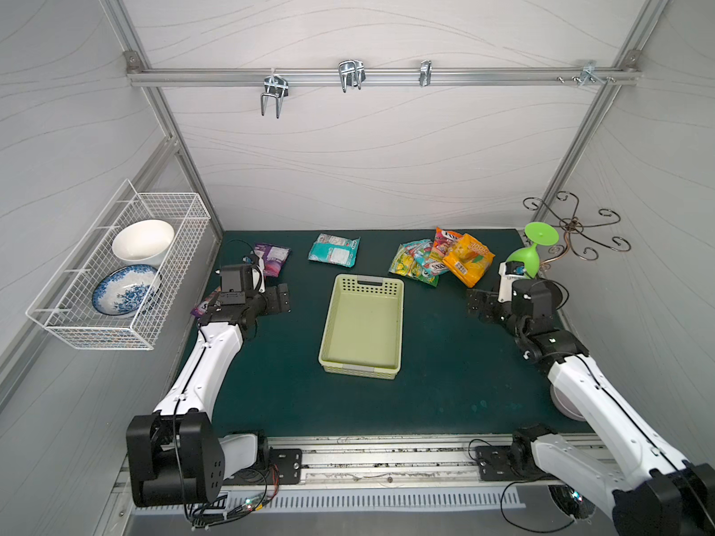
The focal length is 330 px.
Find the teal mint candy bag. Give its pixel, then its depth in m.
(342, 251), 1.162 m
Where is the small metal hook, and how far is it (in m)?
(425, 73), 0.810 m
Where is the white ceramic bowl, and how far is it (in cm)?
(150, 237), 73.4 cm
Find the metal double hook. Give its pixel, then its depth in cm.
(275, 85), 80.5 cm
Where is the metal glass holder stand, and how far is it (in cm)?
(574, 228), 81.7 cm
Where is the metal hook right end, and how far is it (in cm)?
(591, 69), 79.1 cm
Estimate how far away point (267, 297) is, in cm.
76.6
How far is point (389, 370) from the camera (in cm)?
82.4
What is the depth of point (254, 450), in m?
0.635
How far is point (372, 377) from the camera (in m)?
0.877
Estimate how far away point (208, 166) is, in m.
1.041
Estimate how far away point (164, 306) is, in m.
0.636
